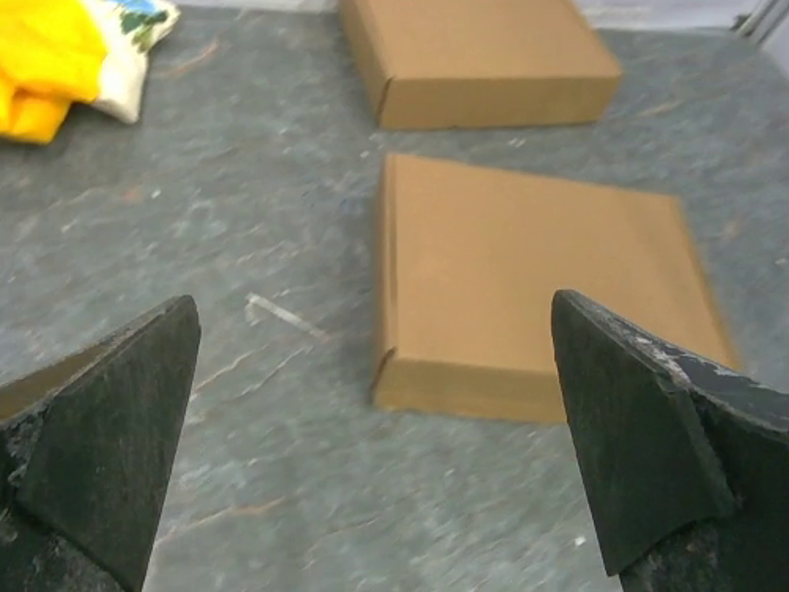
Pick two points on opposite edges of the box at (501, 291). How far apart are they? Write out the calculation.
Real span ≈ 25.9 cm
Endpoints: (377, 280), (715, 311)
Span in the image = sqrt((715 - 377)^2 + (311 - 280)^2) = 339 px
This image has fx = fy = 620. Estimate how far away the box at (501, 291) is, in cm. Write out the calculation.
Distance from the camera = focal length * real span / span in the image = 620 * 25.9 / 339 = 47.4 cm
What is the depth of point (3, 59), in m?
0.450
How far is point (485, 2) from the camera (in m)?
0.666
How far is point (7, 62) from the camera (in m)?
0.451
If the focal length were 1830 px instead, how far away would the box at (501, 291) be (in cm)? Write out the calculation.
Distance from the camera = focal length * real span / span in the image = 1830 * 25.9 / 339 = 139.8 cm
